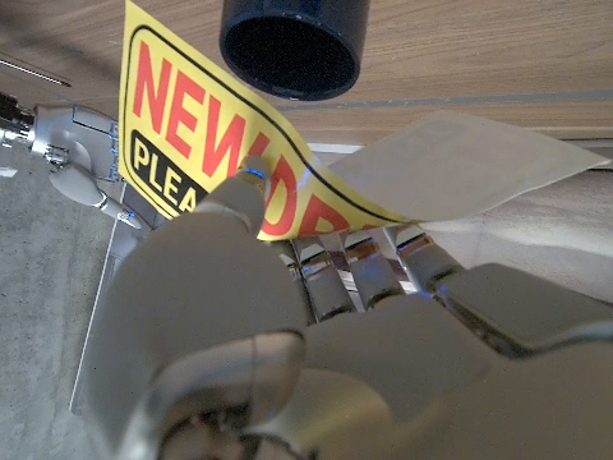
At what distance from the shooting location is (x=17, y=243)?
28.67 inches

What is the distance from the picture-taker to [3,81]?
57.6 cm

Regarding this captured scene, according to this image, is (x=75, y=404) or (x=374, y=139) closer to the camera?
(x=374, y=139)

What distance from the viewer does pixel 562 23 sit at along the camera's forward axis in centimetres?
25.5

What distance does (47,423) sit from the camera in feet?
2.700

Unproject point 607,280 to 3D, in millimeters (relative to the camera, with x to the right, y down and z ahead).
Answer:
(409, 64, 405)

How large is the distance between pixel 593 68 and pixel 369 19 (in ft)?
0.747

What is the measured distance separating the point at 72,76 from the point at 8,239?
50.7 centimetres

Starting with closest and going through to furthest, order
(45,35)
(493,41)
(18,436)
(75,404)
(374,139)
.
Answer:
(493,41), (45,35), (374,139), (18,436), (75,404)

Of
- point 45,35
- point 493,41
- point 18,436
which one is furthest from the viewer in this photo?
point 18,436

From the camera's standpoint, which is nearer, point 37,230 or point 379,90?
point 379,90

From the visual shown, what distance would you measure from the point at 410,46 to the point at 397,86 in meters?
0.076

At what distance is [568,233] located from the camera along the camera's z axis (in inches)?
16.54

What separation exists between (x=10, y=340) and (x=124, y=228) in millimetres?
398

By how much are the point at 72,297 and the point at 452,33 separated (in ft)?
3.680

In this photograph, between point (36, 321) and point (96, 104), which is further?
point (36, 321)

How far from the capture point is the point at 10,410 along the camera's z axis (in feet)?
2.428

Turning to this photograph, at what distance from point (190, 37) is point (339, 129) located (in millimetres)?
299

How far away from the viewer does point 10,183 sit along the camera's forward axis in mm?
707

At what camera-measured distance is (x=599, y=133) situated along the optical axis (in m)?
0.427

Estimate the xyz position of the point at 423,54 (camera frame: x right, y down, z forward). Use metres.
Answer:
(0.123, -0.171, 0.316)

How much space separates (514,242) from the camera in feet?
1.472

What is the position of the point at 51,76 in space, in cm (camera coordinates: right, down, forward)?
(-47.2, -26.1, 51.2)
